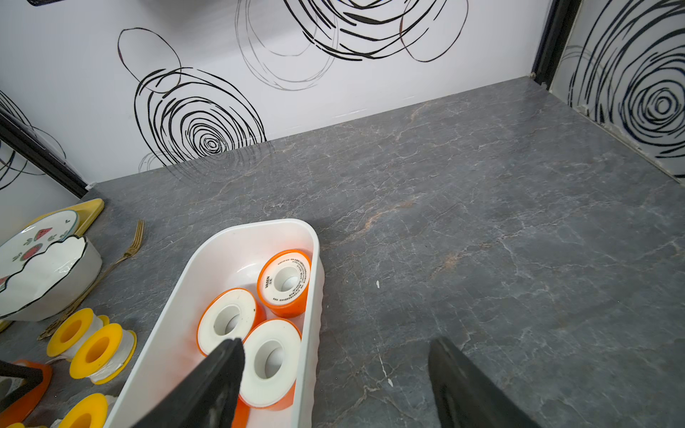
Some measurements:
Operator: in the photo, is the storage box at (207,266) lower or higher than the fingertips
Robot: higher
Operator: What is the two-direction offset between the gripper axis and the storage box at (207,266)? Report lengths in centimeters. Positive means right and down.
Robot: (-16.2, 10.2)
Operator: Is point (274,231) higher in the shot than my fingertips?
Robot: yes
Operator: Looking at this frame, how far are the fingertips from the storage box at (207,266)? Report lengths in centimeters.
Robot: 26.0
